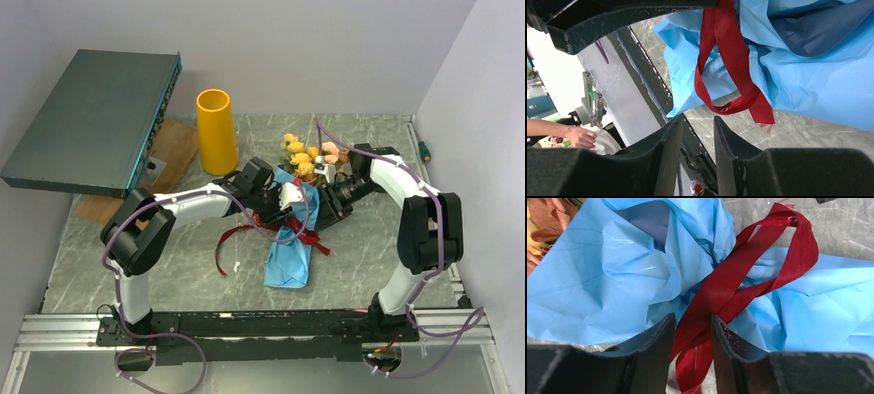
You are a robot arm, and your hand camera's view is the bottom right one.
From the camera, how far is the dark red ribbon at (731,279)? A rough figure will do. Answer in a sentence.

In camera coordinates, the dark red ribbon at (731,279) has a depth of 142 mm.

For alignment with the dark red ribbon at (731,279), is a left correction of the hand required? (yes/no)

No

